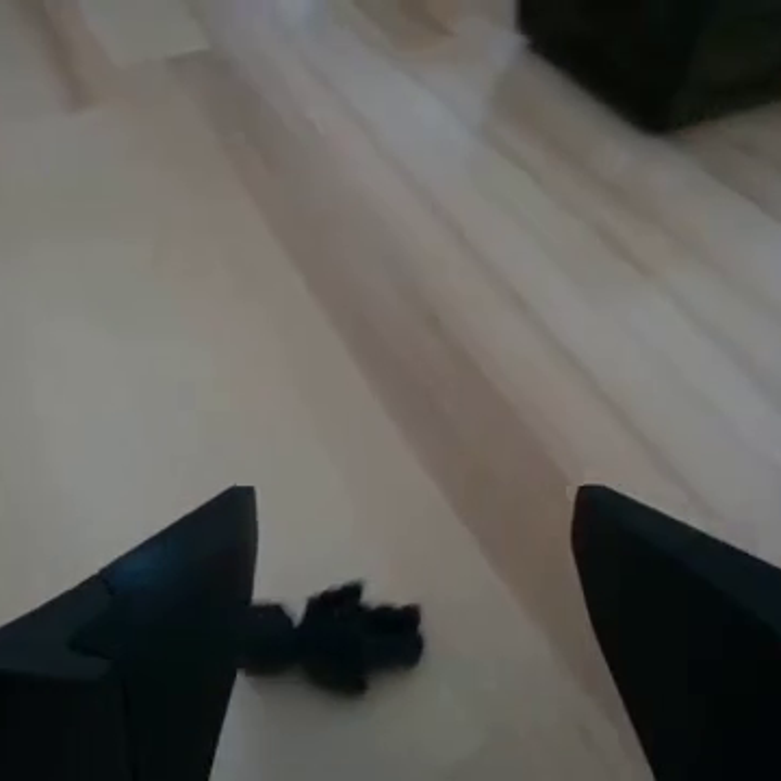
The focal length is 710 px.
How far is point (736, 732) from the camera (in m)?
0.068
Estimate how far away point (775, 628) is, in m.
0.063
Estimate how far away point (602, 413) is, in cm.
17.0
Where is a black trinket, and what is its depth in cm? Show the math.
Location: (341, 636)
Edge pixels: (331, 589), (331, 690)
Size in pixels = 690 - 589 = 101 px
Physical size: about 1.9 cm
Depth = focal length * physical size / size in pixels = 710 * 1.9 / 101 = 13.4 cm
